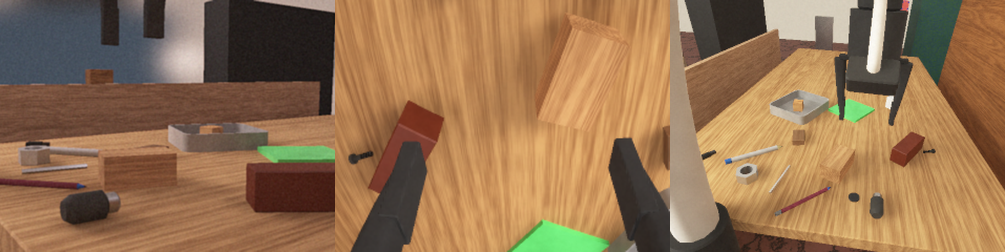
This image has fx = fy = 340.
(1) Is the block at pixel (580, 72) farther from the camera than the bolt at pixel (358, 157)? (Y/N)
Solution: N
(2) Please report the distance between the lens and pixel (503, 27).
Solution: About 25.7 centimeters from the camera.
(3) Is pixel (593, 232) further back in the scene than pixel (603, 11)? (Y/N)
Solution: Y
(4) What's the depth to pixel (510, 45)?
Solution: Approximately 26.6 centimeters.
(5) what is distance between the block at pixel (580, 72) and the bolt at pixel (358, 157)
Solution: It's about 24.0 centimeters.
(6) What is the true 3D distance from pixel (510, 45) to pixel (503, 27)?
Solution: approx 1.7 centimeters
